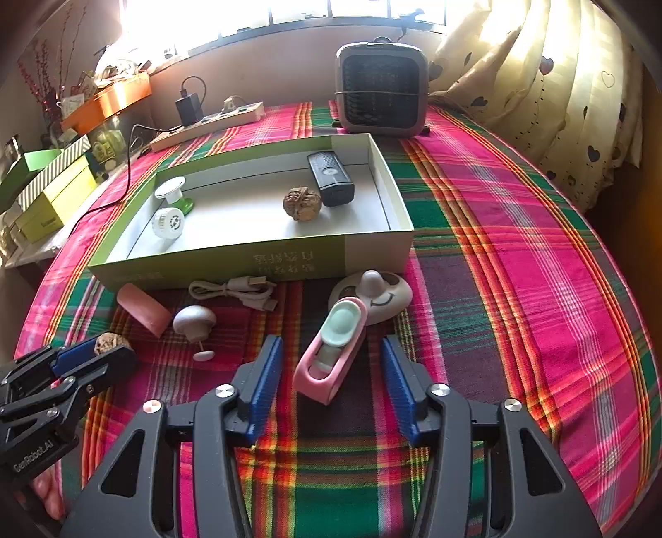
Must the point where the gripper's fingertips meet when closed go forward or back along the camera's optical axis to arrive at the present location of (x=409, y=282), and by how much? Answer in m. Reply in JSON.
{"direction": "forward", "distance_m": 0.022}

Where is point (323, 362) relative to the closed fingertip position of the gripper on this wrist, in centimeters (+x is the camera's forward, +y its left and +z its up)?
(-2.6, 0.3, 0.1)

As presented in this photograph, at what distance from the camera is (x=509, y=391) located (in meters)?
0.10

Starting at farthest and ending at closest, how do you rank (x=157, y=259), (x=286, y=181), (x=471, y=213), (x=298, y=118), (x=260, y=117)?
1. (x=260, y=117)
2. (x=298, y=118)
3. (x=286, y=181)
4. (x=471, y=213)
5. (x=157, y=259)

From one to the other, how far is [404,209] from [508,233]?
112 millimetres

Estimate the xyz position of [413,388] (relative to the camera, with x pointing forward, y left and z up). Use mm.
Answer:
(76, -28, -37)

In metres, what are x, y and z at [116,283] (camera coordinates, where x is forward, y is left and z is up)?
(0.149, 0.166, -0.004)

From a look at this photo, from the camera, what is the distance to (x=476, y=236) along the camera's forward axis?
171 millimetres

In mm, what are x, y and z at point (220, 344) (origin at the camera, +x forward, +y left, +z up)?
(133, 62, -38)

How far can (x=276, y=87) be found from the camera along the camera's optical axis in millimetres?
485

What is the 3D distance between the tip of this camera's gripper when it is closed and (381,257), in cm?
5.7

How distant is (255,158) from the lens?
0.23 m

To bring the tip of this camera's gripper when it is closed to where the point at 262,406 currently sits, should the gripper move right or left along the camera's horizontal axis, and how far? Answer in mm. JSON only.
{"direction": "left", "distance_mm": 24}

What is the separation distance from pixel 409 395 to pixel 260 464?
7.8cm

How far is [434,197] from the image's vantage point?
0.20m

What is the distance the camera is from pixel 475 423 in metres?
0.06

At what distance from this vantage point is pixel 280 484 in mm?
85

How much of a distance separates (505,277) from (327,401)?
0.14 m

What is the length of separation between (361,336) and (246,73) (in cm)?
66.3

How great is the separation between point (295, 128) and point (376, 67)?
0.16 m

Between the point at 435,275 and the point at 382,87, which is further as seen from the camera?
the point at 382,87

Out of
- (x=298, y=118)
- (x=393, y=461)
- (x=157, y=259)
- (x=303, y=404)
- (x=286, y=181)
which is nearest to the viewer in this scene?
(x=393, y=461)

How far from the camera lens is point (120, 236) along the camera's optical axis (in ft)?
0.57

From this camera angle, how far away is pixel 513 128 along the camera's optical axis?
447 millimetres

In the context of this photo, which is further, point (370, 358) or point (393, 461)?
point (370, 358)

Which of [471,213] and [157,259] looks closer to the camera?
[157,259]

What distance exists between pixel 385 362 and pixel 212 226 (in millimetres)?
174
